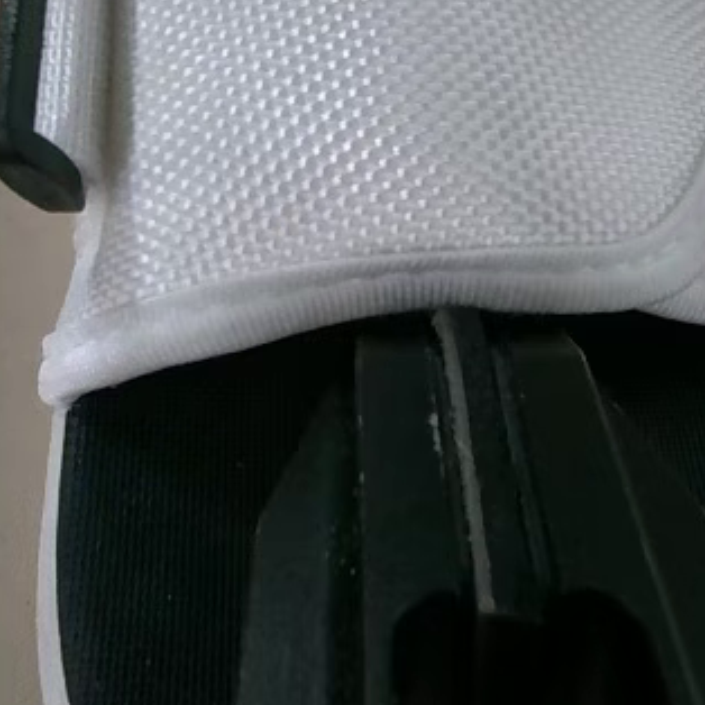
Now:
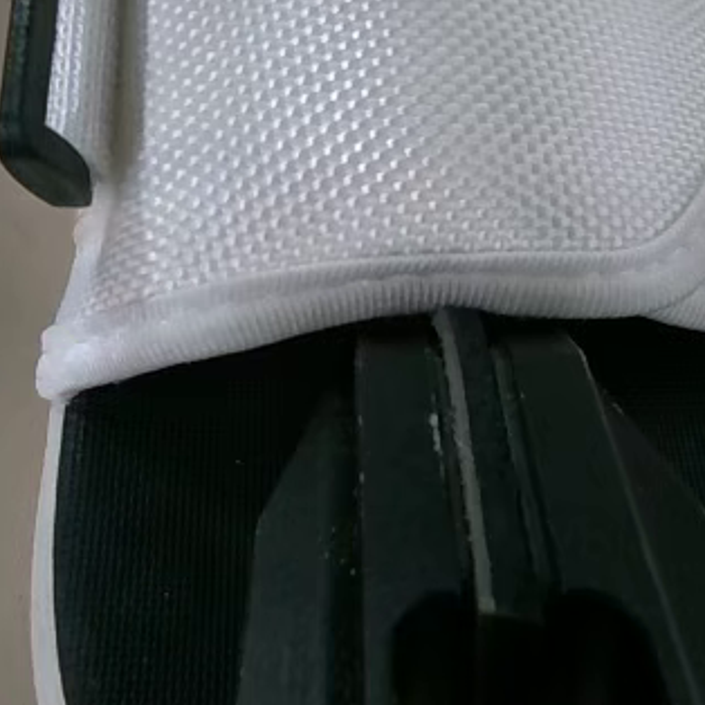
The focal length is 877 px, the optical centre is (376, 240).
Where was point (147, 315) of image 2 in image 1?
[140, 317]
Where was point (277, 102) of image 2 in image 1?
[265, 103]
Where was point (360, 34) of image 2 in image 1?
[346, 35]
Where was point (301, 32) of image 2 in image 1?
[288, 33]
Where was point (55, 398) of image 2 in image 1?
[56, 403]
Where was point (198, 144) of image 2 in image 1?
[188, 147]
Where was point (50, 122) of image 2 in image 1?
[40, 128]
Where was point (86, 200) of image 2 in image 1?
[78, 205]
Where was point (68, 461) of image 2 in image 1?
[70, 467]
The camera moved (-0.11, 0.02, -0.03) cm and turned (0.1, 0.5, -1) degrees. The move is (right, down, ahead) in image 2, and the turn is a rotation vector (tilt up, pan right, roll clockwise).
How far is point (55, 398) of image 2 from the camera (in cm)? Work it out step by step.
Same point in image 1: (56, 403)
Lens distortion: small
Corrected for the turn = (56, 403) rotated by (-0.1, -0.5, 1) degrees = (44, 399)
Shift in x = 44 - 55 = -11 px
Pixels from centre = 44 - 376 = -332 px
Depth = (focal length * move right - pixels from centre * move ahead) / shift = (877 * (-0.11) - (-332) * (-0.03)) / (-11) = (-96.47 - 9.96) / (-11) = -106.43 / (-11) = 9.7 cm
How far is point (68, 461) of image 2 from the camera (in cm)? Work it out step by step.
Same point in image 1: (70, 467)
Lens distortion: small
Corrected for the turn = (70, 467) rotated by (-0.1, -0.5, 1) degrees = (57, 464)
Shift in x = 57 - 68 = -11 px
Pixels from centre = 57 - 376 = -319 px
Depth = (focal length * move right - pixels from centre * move ahead) / shift = (877 * (-0.11) - (-319) * (-0.03)) / (-11) = (-96.47 - 9.57) / (-11) = -106.04 / (-11) = 9.6 cm
